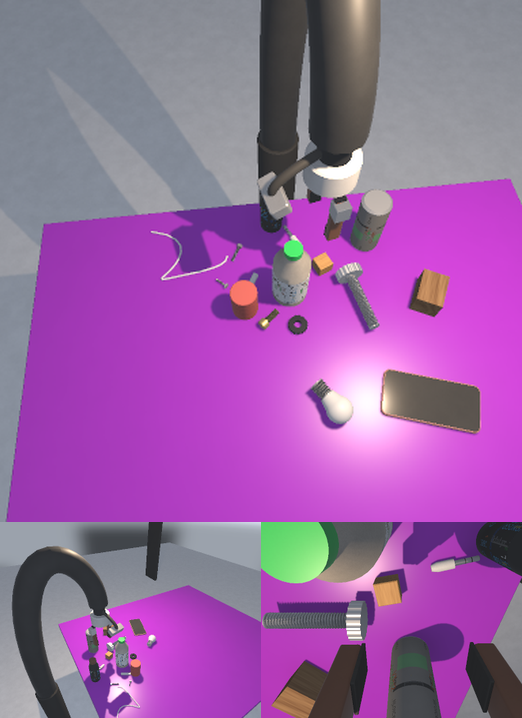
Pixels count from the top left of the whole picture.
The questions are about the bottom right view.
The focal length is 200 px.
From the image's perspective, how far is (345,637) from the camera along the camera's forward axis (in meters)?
0.291

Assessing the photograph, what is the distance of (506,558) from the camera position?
0.504 ft

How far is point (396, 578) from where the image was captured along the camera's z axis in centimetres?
22.2

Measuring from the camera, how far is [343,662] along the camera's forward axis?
109 mm

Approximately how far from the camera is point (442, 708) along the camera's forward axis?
352 millimetres

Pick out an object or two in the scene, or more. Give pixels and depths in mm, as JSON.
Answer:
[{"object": "bottle", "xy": [312, 536], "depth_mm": 72}, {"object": "cube", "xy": [387, 590], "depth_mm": 222}, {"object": "can", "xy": [413, 704], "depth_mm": 187}, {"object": "bolt", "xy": [323, 620], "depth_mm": 241}, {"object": "plug", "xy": [452, 563], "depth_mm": 219}]

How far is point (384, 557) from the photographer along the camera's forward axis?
231 millimetres

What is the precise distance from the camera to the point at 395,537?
0.720 ft
